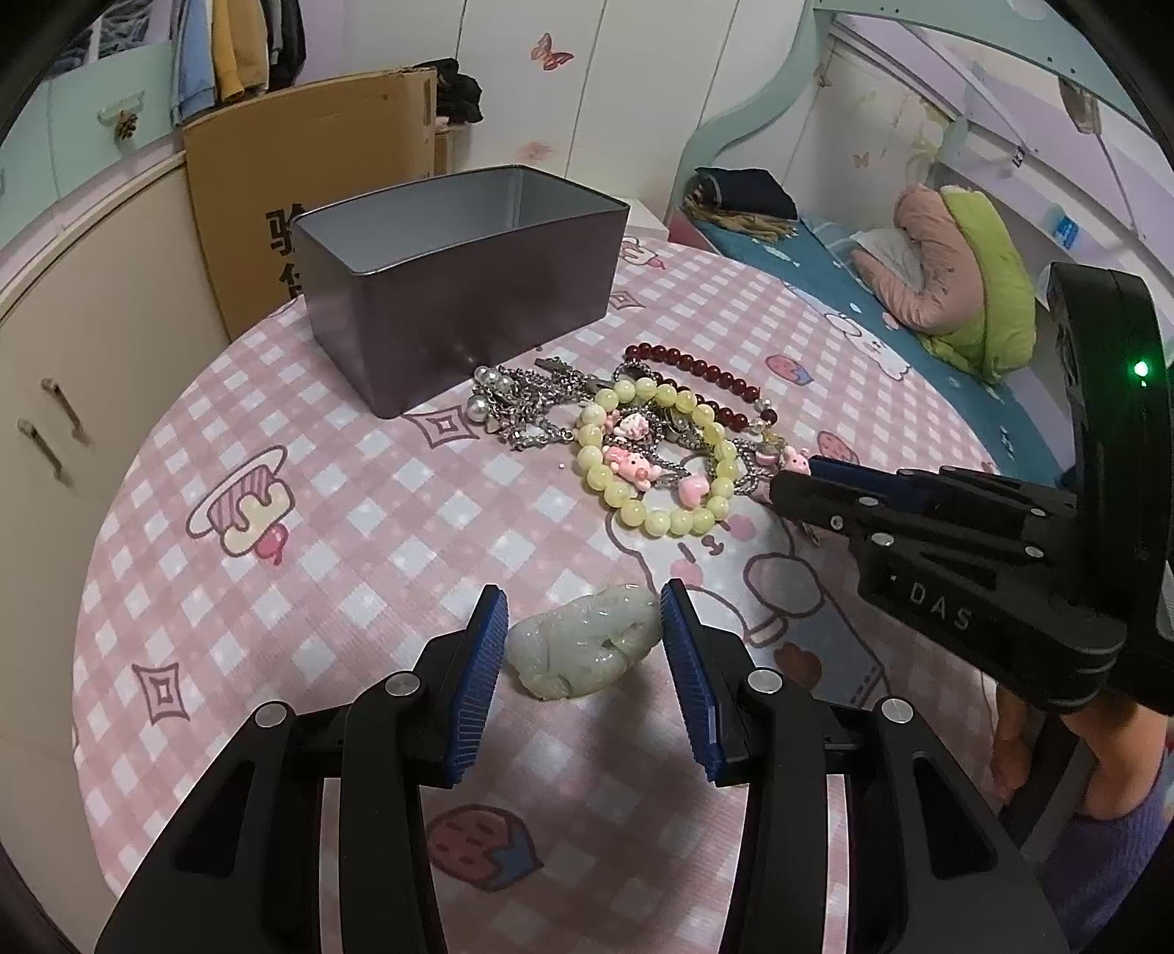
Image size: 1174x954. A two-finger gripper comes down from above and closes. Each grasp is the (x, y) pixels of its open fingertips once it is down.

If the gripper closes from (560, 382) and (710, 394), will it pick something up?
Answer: No

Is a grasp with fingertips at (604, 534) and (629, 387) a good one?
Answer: No

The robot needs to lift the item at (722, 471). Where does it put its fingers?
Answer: [[551, 420], [751, 459]]

